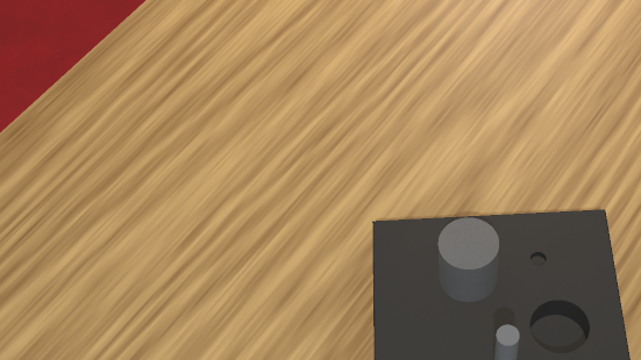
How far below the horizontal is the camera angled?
Approximately 54 degrees.
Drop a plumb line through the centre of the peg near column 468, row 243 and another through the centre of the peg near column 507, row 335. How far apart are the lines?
Approximately 4.0 cm.
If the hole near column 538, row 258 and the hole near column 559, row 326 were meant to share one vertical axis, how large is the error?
Approximately 2.7 cm.
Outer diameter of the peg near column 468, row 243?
Approximately 2.0 cm.
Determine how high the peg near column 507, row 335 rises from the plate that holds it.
Approximately 3.4 cm.
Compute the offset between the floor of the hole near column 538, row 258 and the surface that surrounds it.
Approximately 0.3 cm.
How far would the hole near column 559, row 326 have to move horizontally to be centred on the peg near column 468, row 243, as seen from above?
Approximately 3.6 cm.
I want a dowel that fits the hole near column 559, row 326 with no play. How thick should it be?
Approximately 2.0 cm.
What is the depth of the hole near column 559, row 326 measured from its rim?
Approximately 1.1 cm.
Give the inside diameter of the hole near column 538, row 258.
Approximately 0.6 cm.
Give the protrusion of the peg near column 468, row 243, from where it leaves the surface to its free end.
Approximately 2.2 cm.
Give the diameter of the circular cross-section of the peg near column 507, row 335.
Approximately 0.7 cm.
